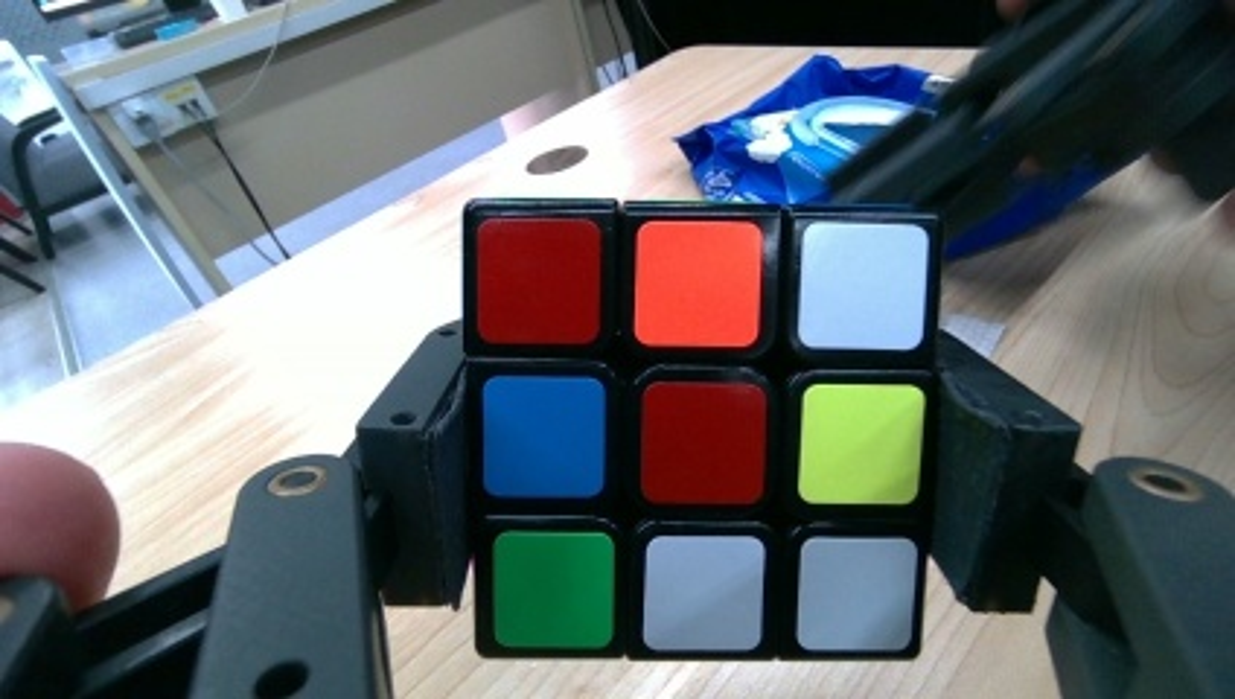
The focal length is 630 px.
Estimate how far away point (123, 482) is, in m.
0.29
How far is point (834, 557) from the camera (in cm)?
8.1
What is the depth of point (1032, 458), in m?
0.07
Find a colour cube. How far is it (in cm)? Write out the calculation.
Location: (700, 336)
Opposite edges: (467, 429), (936, 429)
Apparent span = 936 − 467 = 469 px
True span ≈ 6.0 cm
Depth = focal length × true span / apparent span = 630 × 6.0 / 469 = 8.1 cm
